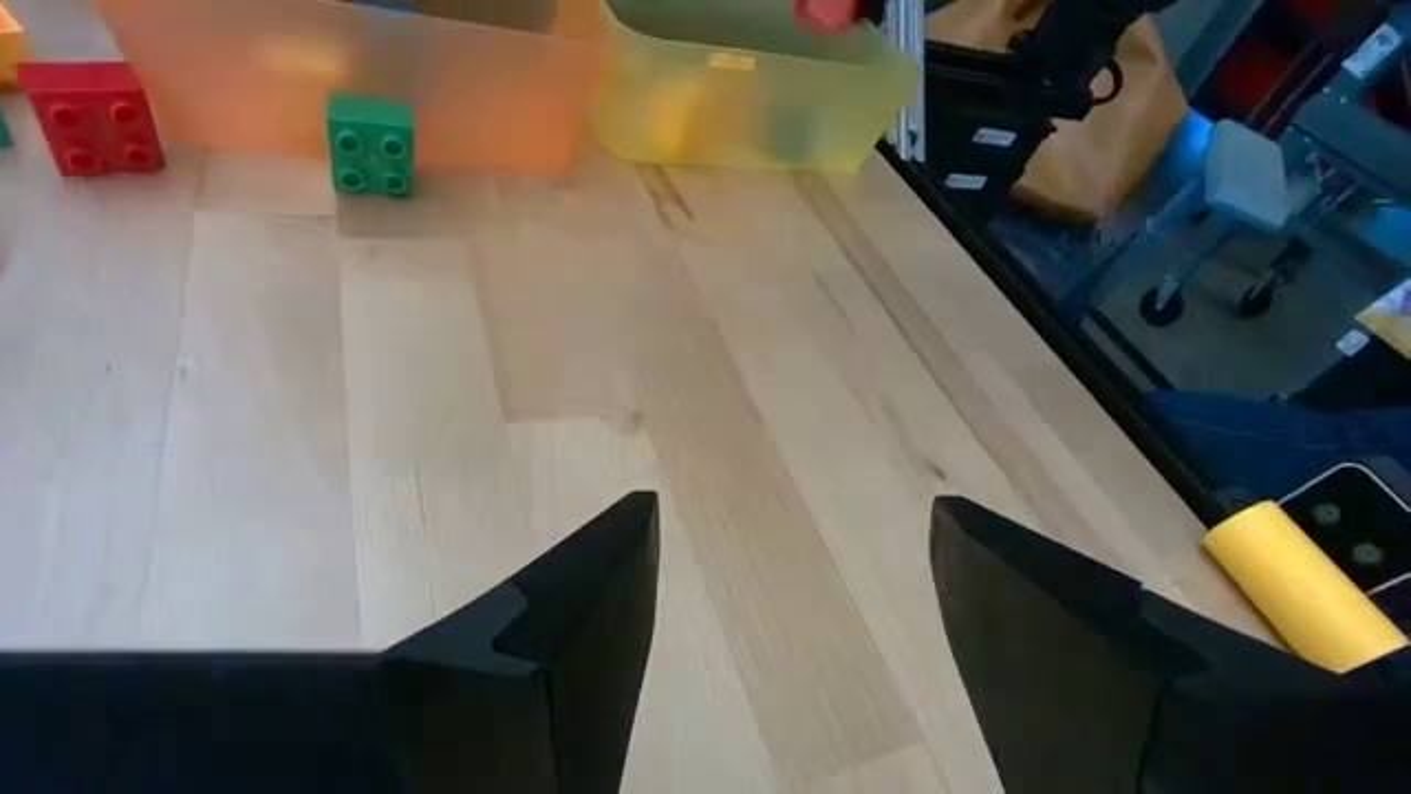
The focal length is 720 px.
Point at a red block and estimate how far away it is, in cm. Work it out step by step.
Location: (84, 95)
Edge pixels: (89, 62), (93, 174)
Size in pixels = √((93 - 89)² + (174 - 62)²) = 112 px
True size ≈ 3.8 cm
Distance from the camera = focal length · true size / size in pixels = 720 · 3.8 / 112 = 24.4 cm
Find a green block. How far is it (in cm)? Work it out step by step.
Location: (369, 122)
Edge pixels: (370, 98), (370, 192)
Size in pixels = 192 - 98 = 94 px
True size ≈ 3.7 cm
Distance from the camera = focal length · true size / size in pixels = 720 · 3.7 / 94 = 28.3 cm
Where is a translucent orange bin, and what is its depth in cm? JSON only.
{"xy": [243, 62], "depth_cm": 26.8}
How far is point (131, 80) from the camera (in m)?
0.25
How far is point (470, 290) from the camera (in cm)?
27.4
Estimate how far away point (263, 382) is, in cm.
22.0
